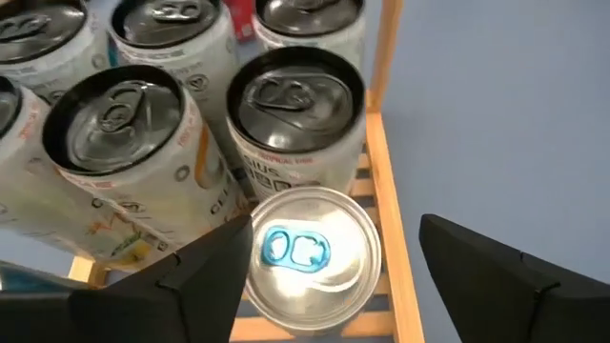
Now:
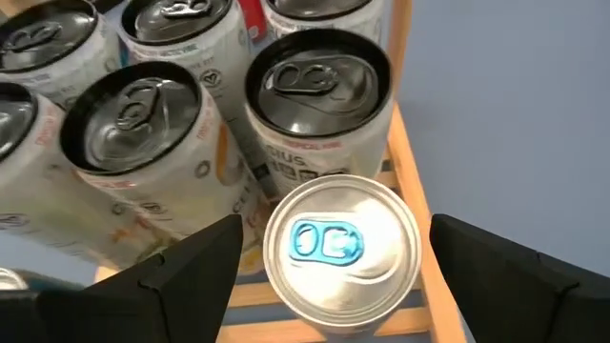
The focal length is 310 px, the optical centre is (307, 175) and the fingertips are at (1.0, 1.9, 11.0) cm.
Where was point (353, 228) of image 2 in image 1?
[322, 238]
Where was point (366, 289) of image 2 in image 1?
[329, 296]
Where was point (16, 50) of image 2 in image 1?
[2, 40]
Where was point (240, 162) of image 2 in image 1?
[220, 164]
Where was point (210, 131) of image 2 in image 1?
[191, 137]
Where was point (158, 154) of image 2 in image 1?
[139, 159]
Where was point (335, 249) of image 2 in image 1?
[304, 257]
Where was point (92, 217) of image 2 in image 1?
[72, 211]
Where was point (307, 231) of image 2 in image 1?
[279, 238]
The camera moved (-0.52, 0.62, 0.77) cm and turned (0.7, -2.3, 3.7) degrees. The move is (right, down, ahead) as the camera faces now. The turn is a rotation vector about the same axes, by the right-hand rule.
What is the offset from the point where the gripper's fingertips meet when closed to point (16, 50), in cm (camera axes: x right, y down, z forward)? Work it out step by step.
Same point in image 1: (2, 40)
Lens distortion: small
With the camera's turn undone = (2, 40) rotated by (-0.7, 2.3, -3.7) degrees = (19, 68)
Disparity in y = 68 - 50 = 18 px
Pixels from centre = 68 - 175 = -107 px
Depth = (focal length * move down - pixels from centre * move ahead) / disparity = (310 * 0.62 - (-107) * 0.77) / 18 = (192.2 - (-82.39)) / 18 = 274.59 / 18 = 15.3 cm
Right of the camera ≈ -14.5 cm
Down from the camera ≈ -6.2 cm
Offset = (right, down, depth) - fingertips = (-14.5, -6.2, 15.3) - (1.0, 1.9, 11.0) = (-15.5, -8.1, 4.3) cm
Between the fingers? no
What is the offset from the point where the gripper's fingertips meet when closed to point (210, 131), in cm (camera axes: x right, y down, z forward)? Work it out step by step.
Same point in image 1: (191, 137)
Lens distortion: small
With the camera's turn undone = (191, 137) rotated by (-0.7, 2.3, -3.7) degrees = (203, 148)
Disparity in y = 148 - 131 = 17 px
Pixels from centre = 148 - 175 = -27 px
Depth = (focal length * move down - pixels from centre * move ahead) / disparity = (310 * 0.62 - (-27) * 0.77) / 17 = (192.2 - (-20.79)) / 17 = 212.99 / 17 = 12.5 cm
Right of the camera = (x - centre x) * depth / focal length = (210 - 307) * 12.5 / 310 = -3.9 cm
Down from the camera = (y - centre y) * depth / focal length = (131 - 175) * 12.5 / 310 = -1.8 cm
Offset = (right, down, depth) - fingertips = (-3.9, -1.8, 12.5) - (1.0, 1.9, 11.0) = (-4.9, -3.7, 1.5) cm
Between the fingers? no
